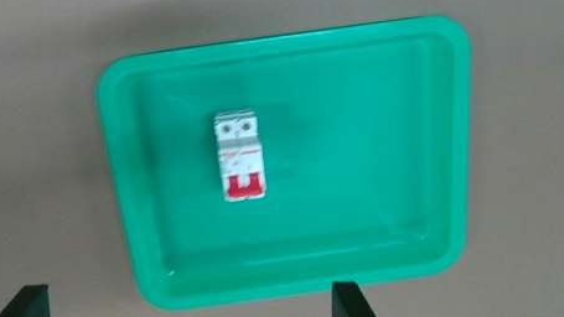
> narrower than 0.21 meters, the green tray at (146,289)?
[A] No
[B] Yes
A
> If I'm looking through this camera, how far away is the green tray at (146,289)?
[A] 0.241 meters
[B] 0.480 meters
B
